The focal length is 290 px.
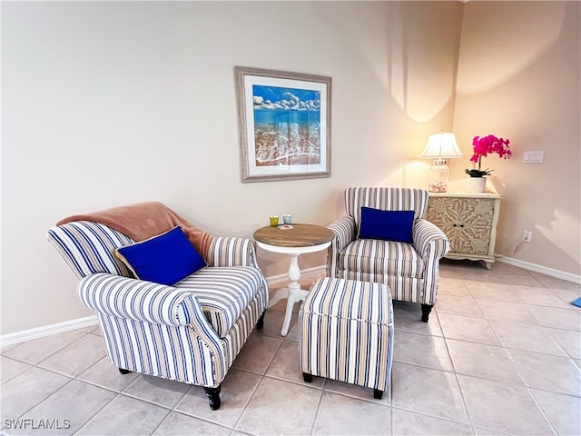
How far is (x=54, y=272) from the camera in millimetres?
2014

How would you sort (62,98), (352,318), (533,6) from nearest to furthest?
1. (352,318)
2. (62,98)
3. (533,6)

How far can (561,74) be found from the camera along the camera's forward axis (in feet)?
8.57

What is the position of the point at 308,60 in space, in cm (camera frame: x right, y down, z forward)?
(15, -136, 251)

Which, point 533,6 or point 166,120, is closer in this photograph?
point 166,120

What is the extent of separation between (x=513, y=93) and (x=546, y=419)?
2898 mm

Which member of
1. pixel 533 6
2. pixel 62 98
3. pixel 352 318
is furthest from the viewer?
pixel 533 6

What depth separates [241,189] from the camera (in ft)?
8.09

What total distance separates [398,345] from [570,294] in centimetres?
179

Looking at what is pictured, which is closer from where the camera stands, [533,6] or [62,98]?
[62,98]

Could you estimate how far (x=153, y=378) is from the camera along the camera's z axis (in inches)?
64.3

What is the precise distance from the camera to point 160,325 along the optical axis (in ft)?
4.45

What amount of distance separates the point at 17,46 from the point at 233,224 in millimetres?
1732

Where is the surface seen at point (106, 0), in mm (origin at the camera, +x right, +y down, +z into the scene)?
(-1171, -1385, 1855)

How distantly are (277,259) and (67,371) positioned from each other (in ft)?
5.41

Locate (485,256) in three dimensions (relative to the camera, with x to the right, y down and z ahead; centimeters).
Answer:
(198, 39, 296)

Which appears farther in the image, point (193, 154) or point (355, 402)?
point (193, 154)

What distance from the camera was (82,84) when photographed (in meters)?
1.88

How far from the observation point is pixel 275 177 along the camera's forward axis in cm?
256

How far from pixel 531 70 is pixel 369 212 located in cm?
212

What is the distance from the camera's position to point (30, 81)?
176 centimetres

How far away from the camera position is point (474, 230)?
117 inches

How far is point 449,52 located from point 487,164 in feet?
4.28
